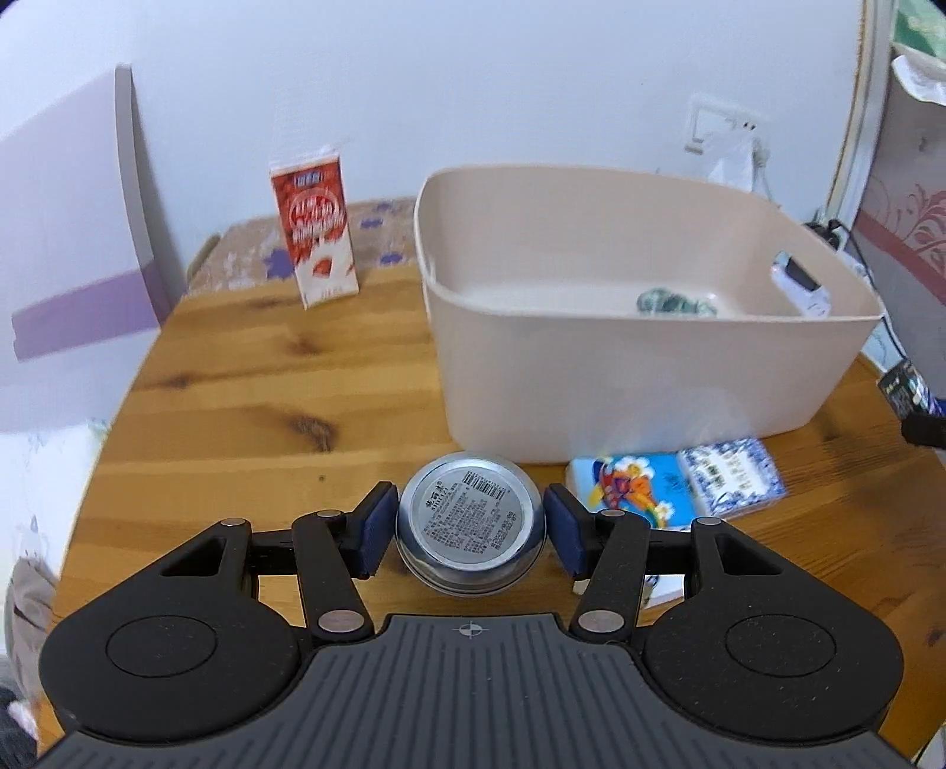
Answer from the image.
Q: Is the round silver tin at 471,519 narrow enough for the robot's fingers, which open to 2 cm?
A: No.
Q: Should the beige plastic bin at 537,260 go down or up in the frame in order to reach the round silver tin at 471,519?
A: Down.
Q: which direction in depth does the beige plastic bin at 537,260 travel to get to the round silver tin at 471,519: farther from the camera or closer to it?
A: Closer.
